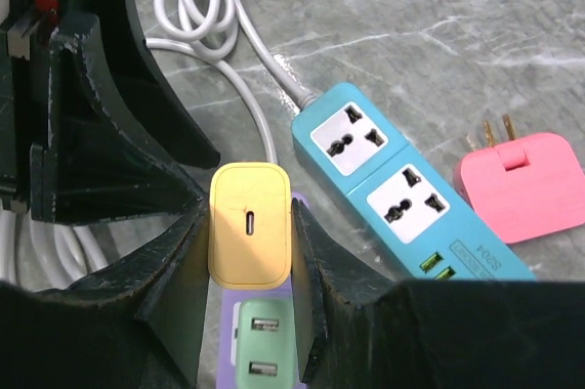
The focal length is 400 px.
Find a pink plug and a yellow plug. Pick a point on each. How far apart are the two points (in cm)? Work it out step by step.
Pink plug: at (521, 183), depth ~ 23.1 cm
Yellow plug: at (251, 192), depth ~ 13.7 cm
Gap across the image ~ 15.3 cm
Depth gap = 23.1 - 13.7 = 9.4 cm
Total distance = sqrt(gap across the image**2 + depth gap**2) = sqrt(15.3**2 + 9.4**2) = 18.0 cm
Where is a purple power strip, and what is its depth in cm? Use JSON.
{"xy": [226, 354], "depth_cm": 22.1}
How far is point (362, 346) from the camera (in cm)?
5.2
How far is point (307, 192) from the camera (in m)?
0.264
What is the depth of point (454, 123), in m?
0.260
